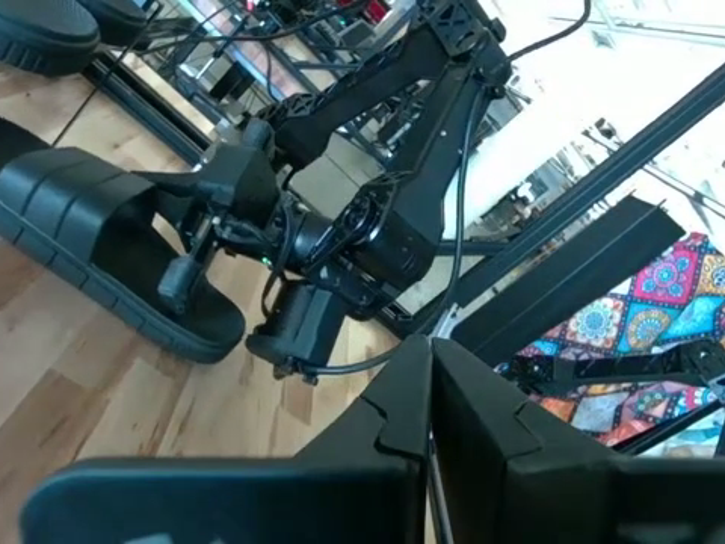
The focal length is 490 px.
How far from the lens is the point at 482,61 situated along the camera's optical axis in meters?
0.42

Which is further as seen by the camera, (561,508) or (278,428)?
(278,428)

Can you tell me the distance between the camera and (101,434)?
1.004ft

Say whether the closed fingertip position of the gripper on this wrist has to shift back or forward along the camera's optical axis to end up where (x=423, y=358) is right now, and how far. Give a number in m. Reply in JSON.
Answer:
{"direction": "back", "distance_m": 0.020}

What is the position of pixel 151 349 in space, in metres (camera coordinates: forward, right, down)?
(0.380, -0.159, 0.059)

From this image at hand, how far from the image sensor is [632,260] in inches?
118.35

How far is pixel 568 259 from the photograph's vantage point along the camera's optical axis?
10.498 ft

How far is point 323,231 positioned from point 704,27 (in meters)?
4.08

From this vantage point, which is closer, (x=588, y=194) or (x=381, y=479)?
(x=381, y=479)

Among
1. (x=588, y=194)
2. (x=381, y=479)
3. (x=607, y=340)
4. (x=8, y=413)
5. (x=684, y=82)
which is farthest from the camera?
(x=684, y=82)

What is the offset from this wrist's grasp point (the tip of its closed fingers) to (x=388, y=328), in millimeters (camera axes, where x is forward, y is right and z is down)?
(722, 29, 76)

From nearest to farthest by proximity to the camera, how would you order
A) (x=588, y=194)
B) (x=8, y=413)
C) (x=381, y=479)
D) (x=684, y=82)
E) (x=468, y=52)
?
(x=381, y=479)
(x=8, y=413)
(x=468, y=52)
(x=588, y=194)
(x=684, y=82)

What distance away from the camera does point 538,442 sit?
60 millimetres

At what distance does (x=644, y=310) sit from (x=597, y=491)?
3.03m

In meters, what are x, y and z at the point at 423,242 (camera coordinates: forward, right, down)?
(0.353, 0.045, -0.021)

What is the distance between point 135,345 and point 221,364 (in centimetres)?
7.9

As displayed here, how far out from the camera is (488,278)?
75.9cm

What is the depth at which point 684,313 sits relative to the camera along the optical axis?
2.35m

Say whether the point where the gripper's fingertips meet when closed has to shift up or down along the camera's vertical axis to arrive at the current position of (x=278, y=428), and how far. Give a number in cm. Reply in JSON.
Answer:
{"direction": "down", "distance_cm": 11.6}

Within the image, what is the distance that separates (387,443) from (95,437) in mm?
303

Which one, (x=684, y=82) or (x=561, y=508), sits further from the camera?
(x=684, y=82)

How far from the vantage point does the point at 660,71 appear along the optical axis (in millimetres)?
3604

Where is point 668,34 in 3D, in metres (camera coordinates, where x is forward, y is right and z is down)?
(3.547, 2.321, -1.806)

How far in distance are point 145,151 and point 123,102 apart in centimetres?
9.0

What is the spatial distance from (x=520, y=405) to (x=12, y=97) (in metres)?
0.61

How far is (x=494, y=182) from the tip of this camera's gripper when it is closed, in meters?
0.35

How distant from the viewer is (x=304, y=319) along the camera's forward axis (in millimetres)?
369
